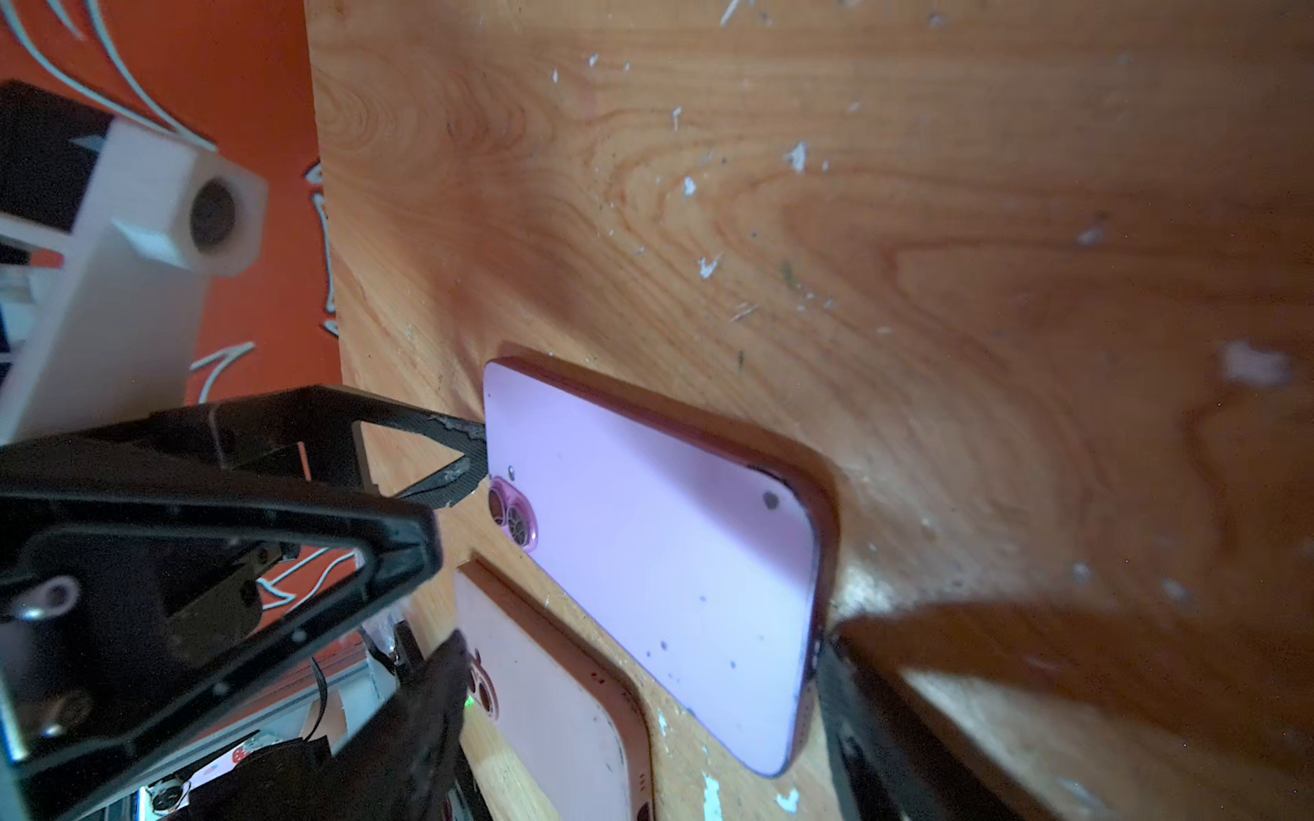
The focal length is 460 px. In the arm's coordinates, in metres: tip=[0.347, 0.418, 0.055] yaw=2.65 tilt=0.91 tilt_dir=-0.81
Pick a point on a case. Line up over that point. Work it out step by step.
Case: at (562, 709)
Where the gripper would land: (714, 609)
Error right in the image ≈ -0.069 m
Error up in the image ≈ -0.075 m
Image right, in the arm's axes = (cos(yaw), sin(yaw)) = (cos(2.65), sin(2.65)) = (-0.882, 0.472)
Image up, in the arm's axes = (-sin(yaw), cos(yaw)) = (-0.472, -0.882)
Move = error right × image right + error up × image up = -0.069 × (-0.882, 0.472) + (-0.075) × (-0.472, -0.882) = (0.096, 0.034) m
New position = tip + move = (0.347, 0.418) + (0.096, 0.034) = (0.443, 0.452) m
Distance to move = √(0.096² + 0.034²) = 0.102 m
Lined up before the move (within 0.02 m)? 0.102 ≥ 0.02, so no
